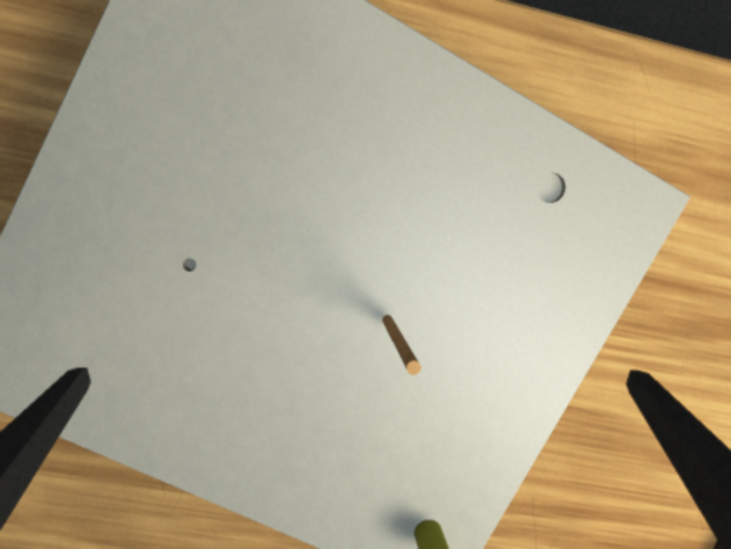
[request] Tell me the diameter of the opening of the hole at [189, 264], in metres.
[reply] 0.005
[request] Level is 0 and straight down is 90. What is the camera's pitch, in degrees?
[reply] 80
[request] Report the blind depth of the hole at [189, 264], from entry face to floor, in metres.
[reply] 0.005
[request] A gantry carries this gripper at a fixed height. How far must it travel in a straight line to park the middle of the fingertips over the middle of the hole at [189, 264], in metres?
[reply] 0.055
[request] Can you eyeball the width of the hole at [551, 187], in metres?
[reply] 0.012
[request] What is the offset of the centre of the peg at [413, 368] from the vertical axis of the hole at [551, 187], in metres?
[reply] 0.079
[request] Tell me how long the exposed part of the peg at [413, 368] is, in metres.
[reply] 0.057
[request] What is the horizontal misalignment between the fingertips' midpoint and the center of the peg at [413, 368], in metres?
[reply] 0.022
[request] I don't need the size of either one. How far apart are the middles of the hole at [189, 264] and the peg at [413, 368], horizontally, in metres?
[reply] 0.076
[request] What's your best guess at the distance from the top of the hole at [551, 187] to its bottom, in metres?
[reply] 0.003
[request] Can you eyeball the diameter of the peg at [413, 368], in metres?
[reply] 0.004
